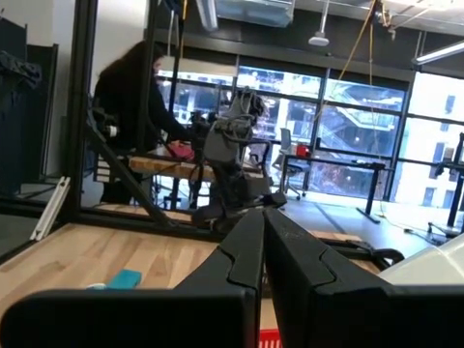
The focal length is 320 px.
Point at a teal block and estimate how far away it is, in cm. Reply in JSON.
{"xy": [126, 280], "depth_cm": 49.7}
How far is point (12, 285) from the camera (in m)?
0.460
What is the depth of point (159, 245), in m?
0.679
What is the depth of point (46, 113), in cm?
342.6
